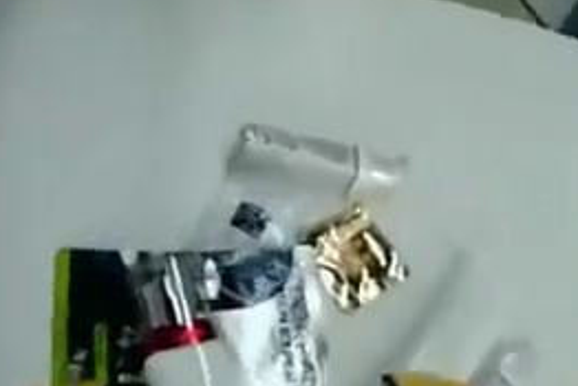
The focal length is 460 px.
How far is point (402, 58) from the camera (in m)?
0.444
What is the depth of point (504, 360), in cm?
25.6
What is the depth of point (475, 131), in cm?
40.6
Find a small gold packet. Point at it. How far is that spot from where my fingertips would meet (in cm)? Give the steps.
Where the fingertips would meet: at (288, 362), depth ~ 12.8 cm
Small gold packet: at (358, 263), depth ~ 29.8 cm
Forward = object depth - fingertip depth = 29.8 - 12.8 = 17.0 cm
Right of the fingertips ~ 6.1 cm
Down from the fingertips ~ 0.5 cm
Distance = sqrt(forward**2 + right**2 + down**2) = sqrt(17.0**2 + 6.1**2 + 0.5**2) = 18.1 cm
